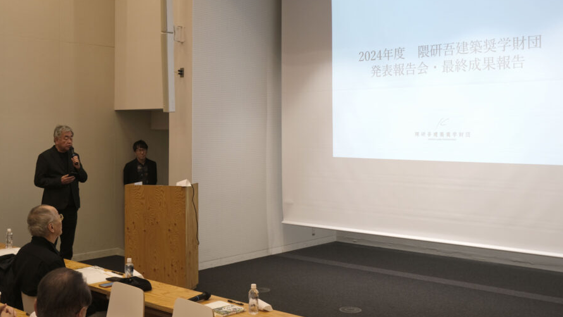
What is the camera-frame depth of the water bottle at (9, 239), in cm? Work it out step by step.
Opposite edges: (9, 228), (9, 248)
True size parallel to the image plane ≈ 18.3 cm
Size in pixels = 248 - 228 = 20 px
Focal length ≈ 670 px
Depth = focal length · true size / size in pixels = 670 · 18.3 / 20 = 613.0 cm
